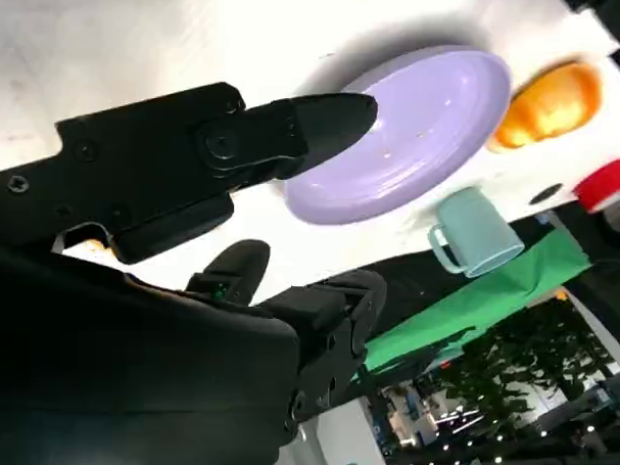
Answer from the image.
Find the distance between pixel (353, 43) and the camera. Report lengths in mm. 244
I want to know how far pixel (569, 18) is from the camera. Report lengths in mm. 303
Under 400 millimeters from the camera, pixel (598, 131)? no
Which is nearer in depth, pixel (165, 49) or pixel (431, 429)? pixel (165, 49)
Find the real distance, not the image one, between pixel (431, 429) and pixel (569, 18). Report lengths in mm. 5019
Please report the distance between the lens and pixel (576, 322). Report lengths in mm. 3390
